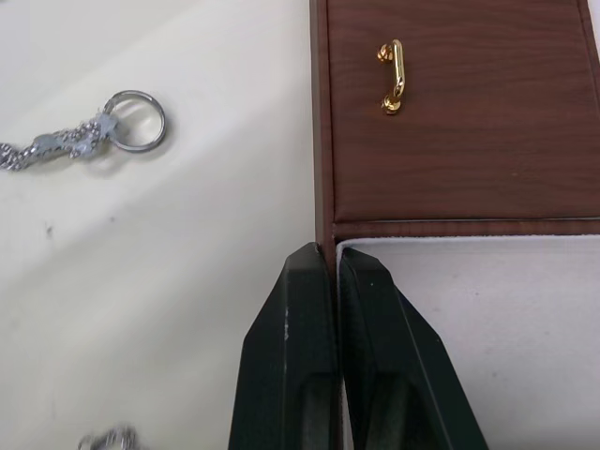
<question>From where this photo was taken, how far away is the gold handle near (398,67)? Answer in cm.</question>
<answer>Roughly 9.7cm.</answer>
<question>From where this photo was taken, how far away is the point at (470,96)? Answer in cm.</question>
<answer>Roughly 10.2cm.</answer>
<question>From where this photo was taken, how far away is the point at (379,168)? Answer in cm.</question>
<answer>Roughly 9.5cm.</answer>
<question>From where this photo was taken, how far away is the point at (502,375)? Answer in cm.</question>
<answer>Roughly 9.8cm.</answer>
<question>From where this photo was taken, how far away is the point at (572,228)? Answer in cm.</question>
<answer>Roughly 9.4cm.</answer>
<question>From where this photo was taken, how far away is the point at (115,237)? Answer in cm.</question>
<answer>Roughly 12.5cm.</answer>
